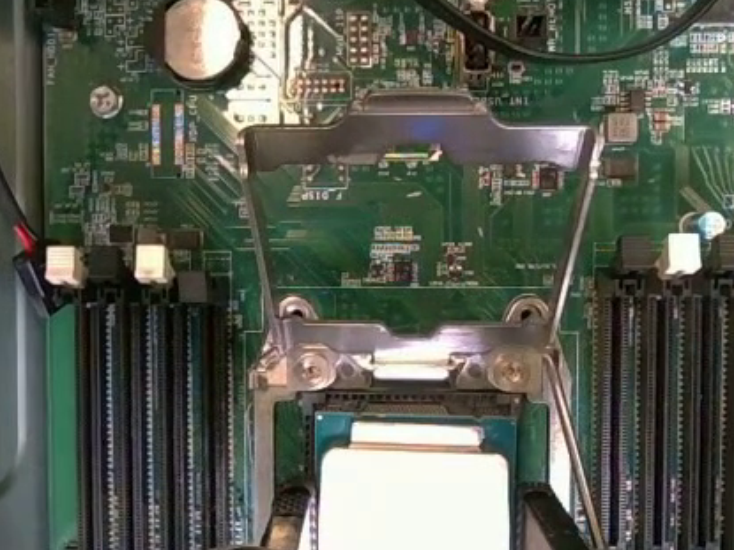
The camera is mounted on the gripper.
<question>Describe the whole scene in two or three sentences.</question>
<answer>A green circuit board fills most of the view, with banks of long dark memory slots, some with white latches, on the left and right. In the middle, an open metal retention frame stands above a bright, flat processor, and dark gripper-like parts reach in from the bottom on either side of it. A round silver coin battery sits near the top left, and a black cable curves across the top right.</answer>
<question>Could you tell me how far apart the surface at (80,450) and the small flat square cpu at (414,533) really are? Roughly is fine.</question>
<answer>roughly 0.08 meters</answer>
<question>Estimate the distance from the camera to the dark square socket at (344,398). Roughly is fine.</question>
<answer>roughly 0.16 meters</answer>
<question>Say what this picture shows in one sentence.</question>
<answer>A green computer motherboard is seen from above, with a processor at the bottom centre, a raised metal frame behind it and rows of memory slots on both sides.</answer>
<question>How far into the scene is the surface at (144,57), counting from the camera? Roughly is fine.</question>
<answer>roughly 0.17 meters</answer>
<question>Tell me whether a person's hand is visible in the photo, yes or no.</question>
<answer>No, there is no person's hand in view.</answer>
